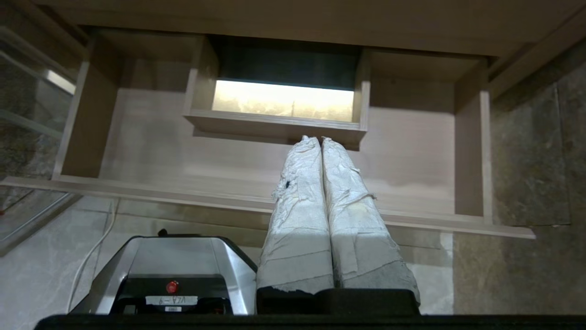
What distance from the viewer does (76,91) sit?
67.9 centimetres

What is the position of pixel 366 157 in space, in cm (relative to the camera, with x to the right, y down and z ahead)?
(18.0, -2.4, 75.6)

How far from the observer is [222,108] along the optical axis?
81.2 centimetres

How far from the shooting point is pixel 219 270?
716mm

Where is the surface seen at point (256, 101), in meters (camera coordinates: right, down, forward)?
(-0.109, -0.179, 0.820)

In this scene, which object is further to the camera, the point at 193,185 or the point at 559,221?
the point at 193,185

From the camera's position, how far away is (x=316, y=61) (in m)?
0.841

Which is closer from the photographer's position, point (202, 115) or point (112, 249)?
point (202, 115)

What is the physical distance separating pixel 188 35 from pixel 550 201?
0.853 meters

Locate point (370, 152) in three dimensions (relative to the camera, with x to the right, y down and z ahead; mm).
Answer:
(190, -37, 758)

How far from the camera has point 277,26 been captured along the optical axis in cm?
59.1

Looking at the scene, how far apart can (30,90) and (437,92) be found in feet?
3.305

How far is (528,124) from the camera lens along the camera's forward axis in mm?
667

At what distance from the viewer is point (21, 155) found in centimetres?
100.0

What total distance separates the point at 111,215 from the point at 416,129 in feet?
3.215

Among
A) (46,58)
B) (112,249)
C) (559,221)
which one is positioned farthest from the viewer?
(112,249)

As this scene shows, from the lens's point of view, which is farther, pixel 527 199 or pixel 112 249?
pixel 112 249

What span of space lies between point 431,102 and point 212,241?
0.669 meters

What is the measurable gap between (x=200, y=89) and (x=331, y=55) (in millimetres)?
378

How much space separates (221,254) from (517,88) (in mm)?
820

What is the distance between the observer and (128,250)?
717 mm

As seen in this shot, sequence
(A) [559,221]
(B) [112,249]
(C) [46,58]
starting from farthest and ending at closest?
(B) [112,249], (C) [46,58], (A) [559,221]

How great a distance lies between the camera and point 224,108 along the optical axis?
0.813 metres
